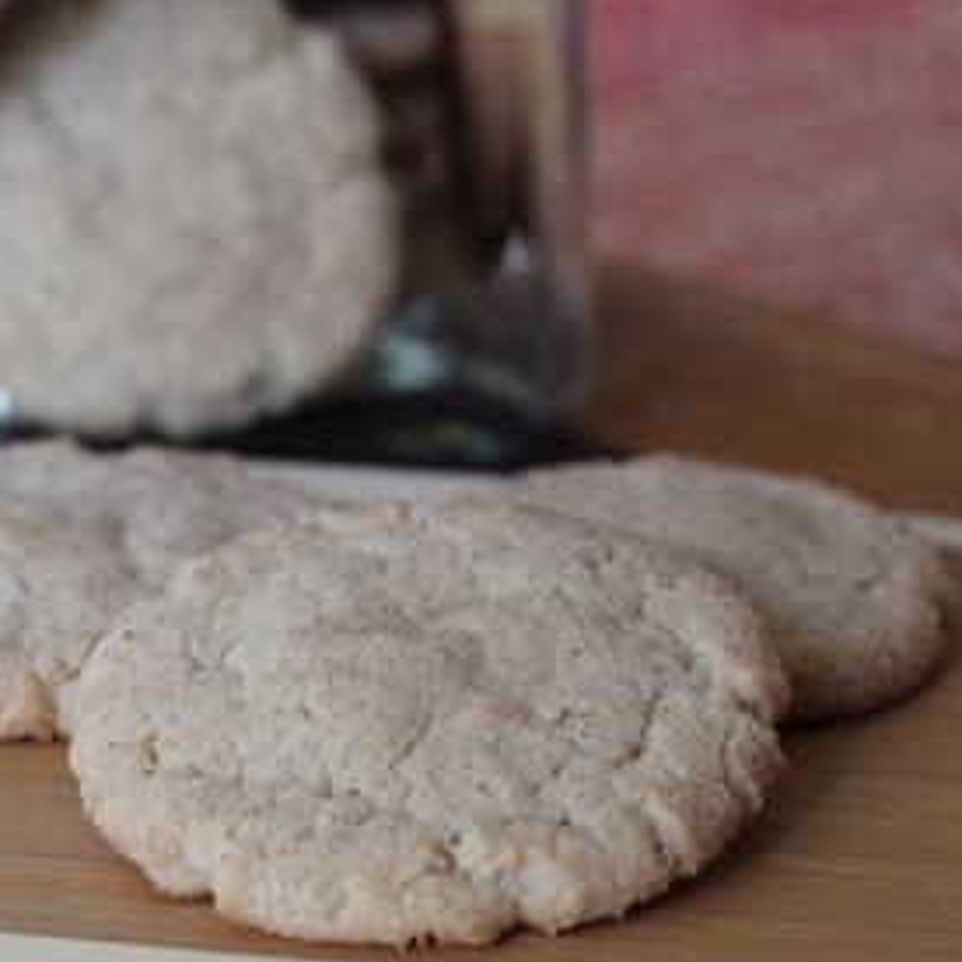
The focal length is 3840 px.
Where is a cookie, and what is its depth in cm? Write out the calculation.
Position in the image: (428, 725)
Endpoints: (71, 746), (778, 711)
Span in the image = sqrt((778 - 71)**2 + (746 - 711)**2) = 708 px
Physical span ~ 7.9 cm
Depth = focal length * physical span / span in the image = 3840 * 7.9 / 708 = 42.8 cm
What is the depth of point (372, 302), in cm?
56.9
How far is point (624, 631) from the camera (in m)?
0.441
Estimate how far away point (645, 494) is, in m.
0.491
